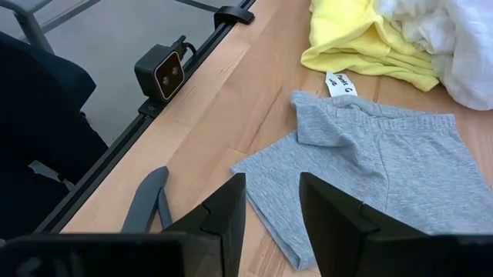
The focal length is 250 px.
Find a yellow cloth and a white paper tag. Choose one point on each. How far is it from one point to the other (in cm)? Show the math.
Yellow cloth: at (358, 45), depth ≈ 32.2 cm
White paper tag: at (340, 85), depth ≈ 32.6 cm
Offset in the image plane ≈ 5.7 cm
Depth offset = 32.6 − 32.2 = 0.4 cm
Distance = √(offset in the image plane² + depth offset²) = √(5.7² + 0.4²) = 5.7 cm
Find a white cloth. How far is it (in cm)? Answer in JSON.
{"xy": [445, 25], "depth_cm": 28.9}
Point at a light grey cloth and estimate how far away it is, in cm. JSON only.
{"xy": [387, 151], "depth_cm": 27.5}
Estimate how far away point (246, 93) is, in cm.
31.5
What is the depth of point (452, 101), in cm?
32.6
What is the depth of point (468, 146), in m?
0.29
